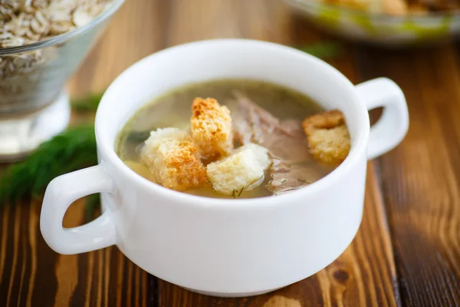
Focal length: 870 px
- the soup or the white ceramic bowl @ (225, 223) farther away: The soup
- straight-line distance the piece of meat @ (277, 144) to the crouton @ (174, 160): 56 mm
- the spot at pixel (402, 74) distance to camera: 516 mm
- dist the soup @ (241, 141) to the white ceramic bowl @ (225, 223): 72 mm
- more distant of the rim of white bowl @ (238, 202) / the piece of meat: The piece of meat
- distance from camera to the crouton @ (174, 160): 358 mm
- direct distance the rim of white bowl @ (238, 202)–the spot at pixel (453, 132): 191 mm
